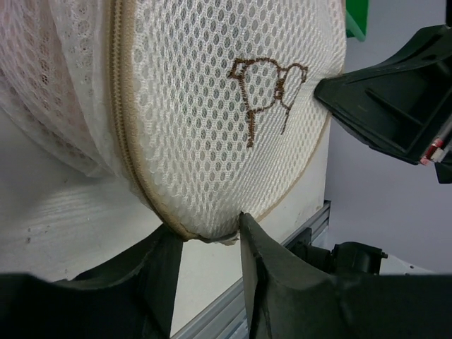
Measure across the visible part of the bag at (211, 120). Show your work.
Actual size ≈ 18.3 cm
Edge pixels: (13, 120), (325, 120)
Apparent size = 325 - 13 = 312 px
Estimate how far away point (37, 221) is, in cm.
14.9
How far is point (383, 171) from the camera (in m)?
0.695
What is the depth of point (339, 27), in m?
0.166
